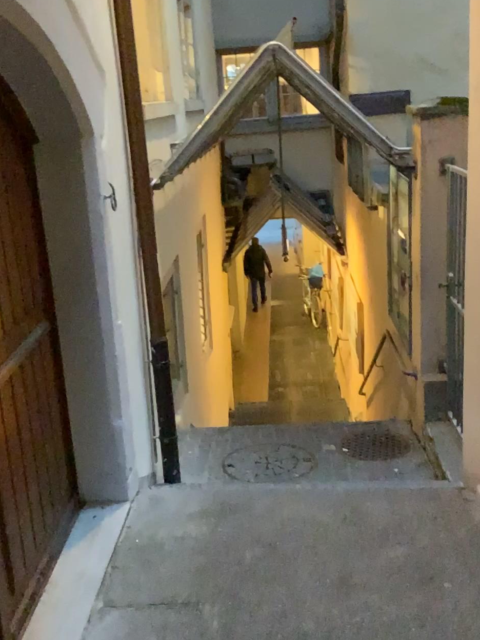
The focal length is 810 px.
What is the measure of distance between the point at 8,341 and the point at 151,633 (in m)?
1.20

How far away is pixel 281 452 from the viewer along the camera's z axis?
4.72m

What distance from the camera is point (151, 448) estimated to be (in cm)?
426

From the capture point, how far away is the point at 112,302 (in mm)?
3953

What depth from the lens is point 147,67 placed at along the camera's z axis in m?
4.75

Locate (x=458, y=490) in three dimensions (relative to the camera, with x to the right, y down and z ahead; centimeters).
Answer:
(108, 84, 405)

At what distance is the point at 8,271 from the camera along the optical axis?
10.2 ft

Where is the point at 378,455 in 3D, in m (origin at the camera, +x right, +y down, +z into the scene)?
(0.77, 0.76, 4.58)

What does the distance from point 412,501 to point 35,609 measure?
1.84 metres

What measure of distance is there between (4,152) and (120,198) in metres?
1.08

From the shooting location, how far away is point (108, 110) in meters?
4.08

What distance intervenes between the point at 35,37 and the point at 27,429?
1.50 meters

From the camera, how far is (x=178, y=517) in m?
3.90

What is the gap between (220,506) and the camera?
4.02 metres

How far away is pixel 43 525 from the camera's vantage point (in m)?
3.46

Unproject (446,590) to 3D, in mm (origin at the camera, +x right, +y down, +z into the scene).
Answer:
(799, 1045, 3159)
